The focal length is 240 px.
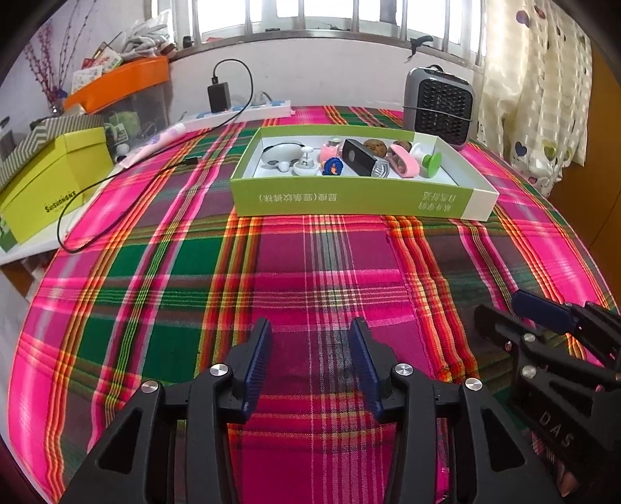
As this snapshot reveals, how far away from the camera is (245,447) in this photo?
0.08 meters

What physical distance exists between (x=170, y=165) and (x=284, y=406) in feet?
1.12

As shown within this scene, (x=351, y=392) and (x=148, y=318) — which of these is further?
(x=148, y=318)

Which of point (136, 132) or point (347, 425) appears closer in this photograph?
point (347, 425)

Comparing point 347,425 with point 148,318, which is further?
point 148,318

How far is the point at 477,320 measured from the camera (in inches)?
4.75

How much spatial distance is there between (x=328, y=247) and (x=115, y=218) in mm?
247

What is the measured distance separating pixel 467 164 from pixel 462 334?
198 mm

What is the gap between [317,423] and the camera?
0.09 m

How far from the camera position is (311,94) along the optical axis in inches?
20.63

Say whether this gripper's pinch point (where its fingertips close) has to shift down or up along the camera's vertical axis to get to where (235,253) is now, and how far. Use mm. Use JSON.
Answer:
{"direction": "up", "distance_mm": 42}

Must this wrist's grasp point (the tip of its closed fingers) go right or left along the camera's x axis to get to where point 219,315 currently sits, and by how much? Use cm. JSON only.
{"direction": "left", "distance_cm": 5.4}

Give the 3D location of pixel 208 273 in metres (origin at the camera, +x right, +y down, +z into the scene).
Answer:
(-0.070, 0.007, 0.154)

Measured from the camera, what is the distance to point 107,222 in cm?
20.4

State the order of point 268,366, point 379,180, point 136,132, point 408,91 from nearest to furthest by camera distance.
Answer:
point 268,366
point 379,180
point 408,91
point 136,132

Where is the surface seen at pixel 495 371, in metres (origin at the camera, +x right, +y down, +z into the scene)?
(0.111, 0.065, 0.101)

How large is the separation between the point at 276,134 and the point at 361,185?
0.536 ft

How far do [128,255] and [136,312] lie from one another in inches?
2.73

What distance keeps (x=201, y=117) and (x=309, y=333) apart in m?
0.49

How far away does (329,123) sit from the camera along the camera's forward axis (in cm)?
38.2

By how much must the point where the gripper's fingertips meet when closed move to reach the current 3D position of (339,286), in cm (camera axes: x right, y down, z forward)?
(1.8, -2.1, 1.6)

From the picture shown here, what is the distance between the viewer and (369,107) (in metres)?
0.50

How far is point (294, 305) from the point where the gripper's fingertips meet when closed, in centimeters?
1.6

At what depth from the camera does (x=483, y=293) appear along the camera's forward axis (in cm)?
13.9

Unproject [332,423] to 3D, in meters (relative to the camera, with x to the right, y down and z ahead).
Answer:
(0.010, 0.075, 0.093)

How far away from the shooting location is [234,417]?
63mm

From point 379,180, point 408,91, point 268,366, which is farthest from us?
point 408,91
